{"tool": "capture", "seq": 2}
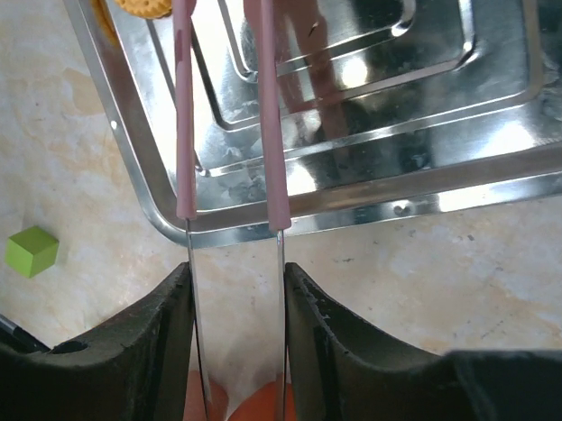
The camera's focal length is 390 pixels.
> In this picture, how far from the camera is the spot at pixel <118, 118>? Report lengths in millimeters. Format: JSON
{"value_mm": 228}
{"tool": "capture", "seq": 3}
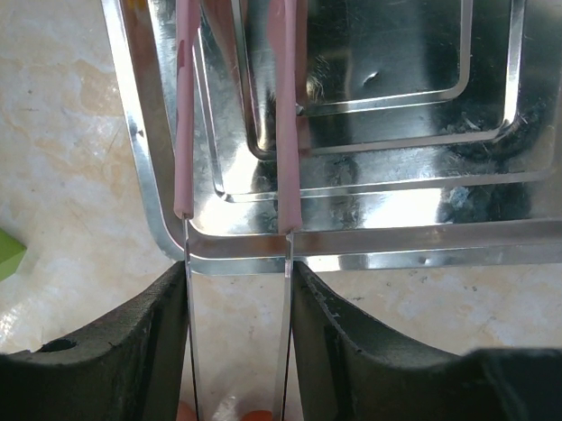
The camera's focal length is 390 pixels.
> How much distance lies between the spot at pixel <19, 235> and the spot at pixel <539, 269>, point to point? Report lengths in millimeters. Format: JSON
{"value_mm": 318}
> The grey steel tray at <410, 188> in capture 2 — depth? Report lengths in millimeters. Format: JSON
{"value_mm": 202}
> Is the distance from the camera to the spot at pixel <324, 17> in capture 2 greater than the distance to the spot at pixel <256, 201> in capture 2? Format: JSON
{"value": false}
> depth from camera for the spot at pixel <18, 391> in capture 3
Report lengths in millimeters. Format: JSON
{"value_mm": 37}
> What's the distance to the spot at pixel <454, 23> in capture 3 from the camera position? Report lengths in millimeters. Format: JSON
{"value_mm": 187}
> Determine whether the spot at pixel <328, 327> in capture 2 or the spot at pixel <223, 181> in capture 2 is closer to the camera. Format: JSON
{"value": "spot at pixel <328, 327> in capture 2"}
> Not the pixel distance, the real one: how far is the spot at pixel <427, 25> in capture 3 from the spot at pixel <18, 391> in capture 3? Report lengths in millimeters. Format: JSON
{"value_mm": 208}
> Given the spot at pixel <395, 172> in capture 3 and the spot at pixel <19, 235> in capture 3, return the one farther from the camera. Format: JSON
{"value": "spot at pixel <19, 235> in capture 3"}
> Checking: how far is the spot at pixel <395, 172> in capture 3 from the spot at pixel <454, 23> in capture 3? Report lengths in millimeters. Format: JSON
{"value_mm": 74}
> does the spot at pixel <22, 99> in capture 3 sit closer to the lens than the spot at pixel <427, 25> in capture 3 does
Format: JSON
{"value": false}
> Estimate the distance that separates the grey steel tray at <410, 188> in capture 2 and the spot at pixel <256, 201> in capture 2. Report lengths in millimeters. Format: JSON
{"value_mm": 85}
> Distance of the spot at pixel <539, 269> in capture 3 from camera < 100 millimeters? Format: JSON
{"value": false}
